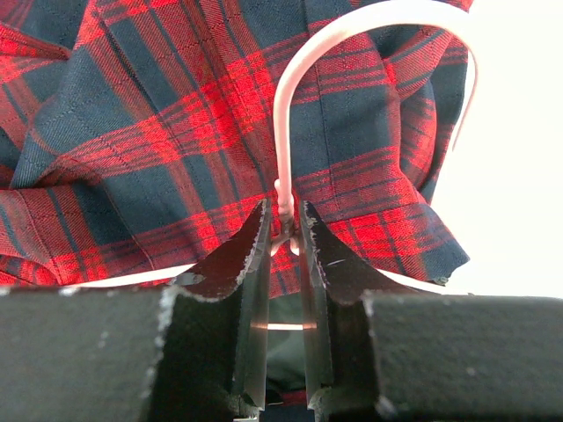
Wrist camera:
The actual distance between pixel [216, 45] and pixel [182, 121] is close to 4.3 centimeters.
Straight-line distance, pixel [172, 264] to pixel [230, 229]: 4.3 centimeters.
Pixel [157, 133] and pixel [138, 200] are 4.5 centimeters apart.
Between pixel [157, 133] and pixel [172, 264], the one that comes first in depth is pixel [157, 133].
